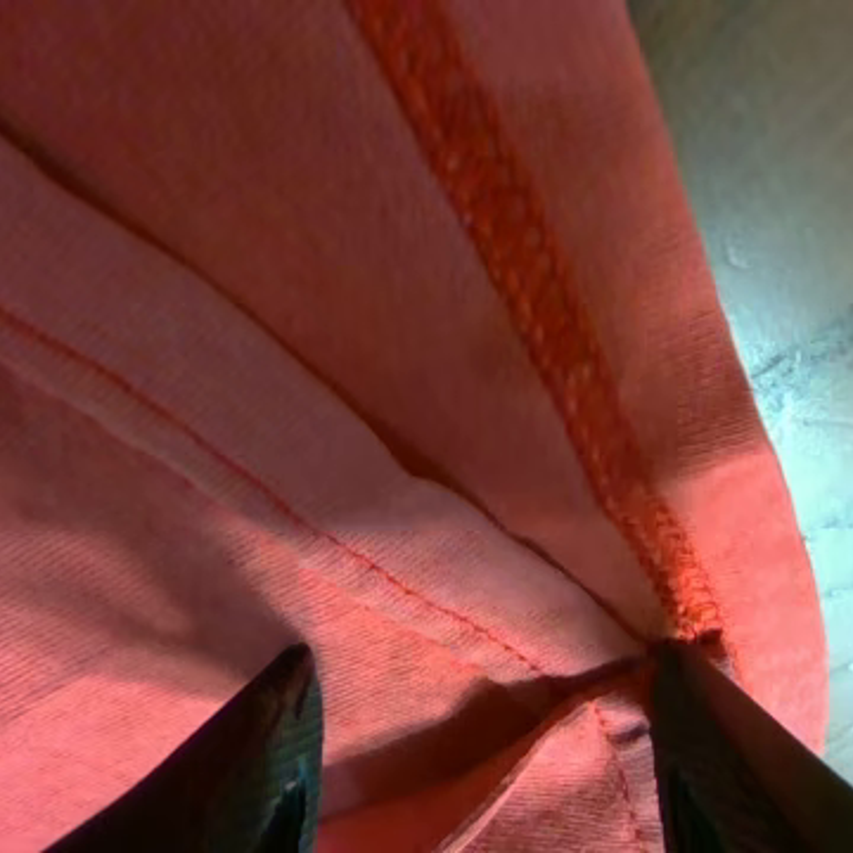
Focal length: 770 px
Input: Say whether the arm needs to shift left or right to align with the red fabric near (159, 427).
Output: Left
